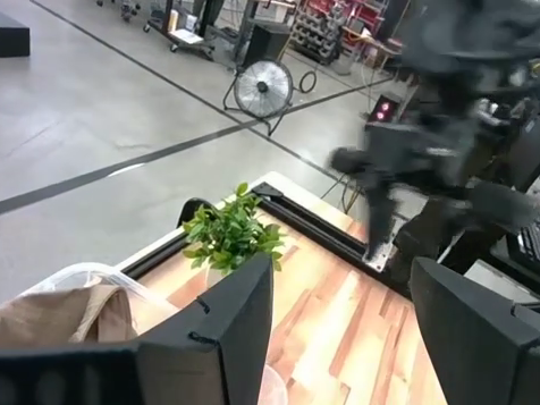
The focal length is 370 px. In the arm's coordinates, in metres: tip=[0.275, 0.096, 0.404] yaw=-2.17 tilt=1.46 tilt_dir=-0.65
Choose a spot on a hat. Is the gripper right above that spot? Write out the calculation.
Hat: at (61, 323)
Going straight down, the gripper lands: below the image
Error right in the image ≈ -0.155 m
Error up in the image ≈ 0.158 m
Image right, in the arm's axes = (cos(yaw), sin(yaw)) = (cos(-2.17), sin(-2.17)) = (-0.564, -0.826)
Image up, in the arm's axes = (-sin(yaw), cos(yaw)) = (0.826, -0.564)
Move = error right * image right + error up * image up = -0.155 * (-0.564, -0.826) + 0.158 * (0.826, -0.564) = (0.218, 0.039) m
Target = tip + move = (0.275, 0.096) + (0.218, 0.039) = (0.493, 0.135) m
Length of the move = sqrt(0.218^2 + 0.039^2) = 0.221 m
Lined up (within 0.02 m)? 0.221 >= 0.02, so no
